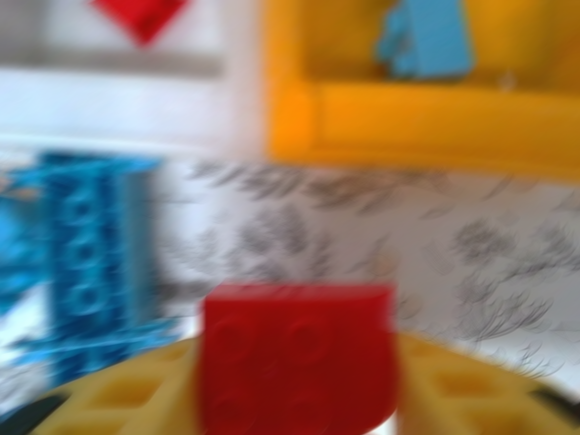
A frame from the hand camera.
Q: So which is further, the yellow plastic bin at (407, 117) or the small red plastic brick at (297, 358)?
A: the yellow plastic bin
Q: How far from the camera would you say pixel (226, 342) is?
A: 74 mm
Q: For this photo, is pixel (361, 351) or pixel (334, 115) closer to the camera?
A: pixel (361, 351)
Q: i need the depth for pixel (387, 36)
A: 130 mm
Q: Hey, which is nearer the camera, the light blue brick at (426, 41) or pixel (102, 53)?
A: the light blue brick at (426, 41)
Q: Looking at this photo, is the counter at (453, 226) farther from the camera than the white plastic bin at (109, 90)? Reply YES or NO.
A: YES
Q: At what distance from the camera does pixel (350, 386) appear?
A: 74 mm
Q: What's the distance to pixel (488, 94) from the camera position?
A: 105 mm
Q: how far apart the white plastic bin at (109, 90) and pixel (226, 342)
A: 93 mm
